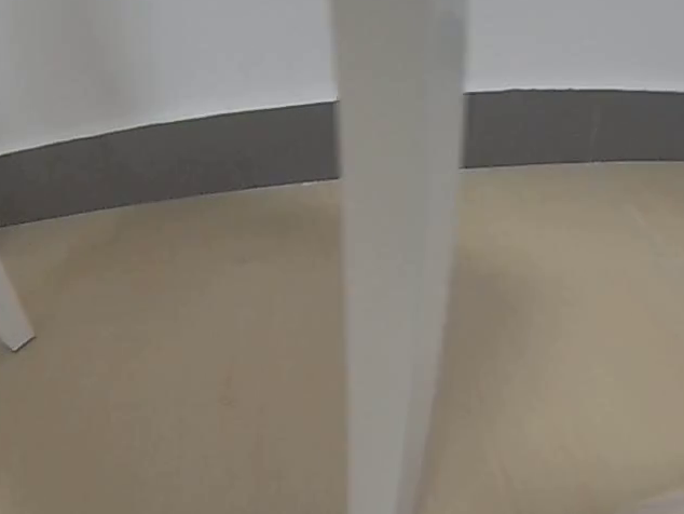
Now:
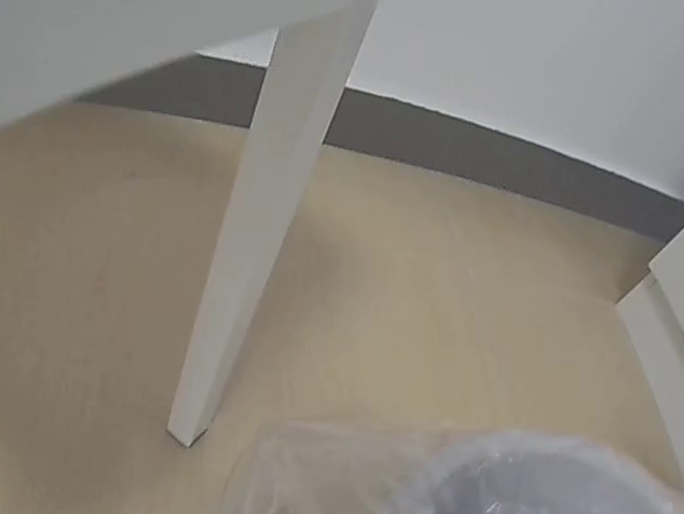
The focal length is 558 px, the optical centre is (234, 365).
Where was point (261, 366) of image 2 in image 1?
[460, 452]
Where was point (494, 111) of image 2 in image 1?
[635, 70]
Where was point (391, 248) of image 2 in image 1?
[576, 262]
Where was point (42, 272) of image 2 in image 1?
[159, 393]
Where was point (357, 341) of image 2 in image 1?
[575, 388]
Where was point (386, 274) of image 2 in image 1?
[583, 294]
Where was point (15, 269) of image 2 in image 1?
[126, 396]
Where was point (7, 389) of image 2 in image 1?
out of view
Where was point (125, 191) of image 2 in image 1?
[242, 278]
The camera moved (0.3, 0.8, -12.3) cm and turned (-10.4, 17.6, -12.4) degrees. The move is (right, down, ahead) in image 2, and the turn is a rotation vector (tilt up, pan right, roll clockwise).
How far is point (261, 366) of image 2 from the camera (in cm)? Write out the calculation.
In image 1: (460, 452)
Lens distortion: too large to triangulate
Depth by eye ≈ 51.2 cm
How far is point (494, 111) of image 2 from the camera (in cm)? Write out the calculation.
In image 1: (635, 70)
Lens distortion: too large to triangulate
Depth by eye ≈ 68.8 cm
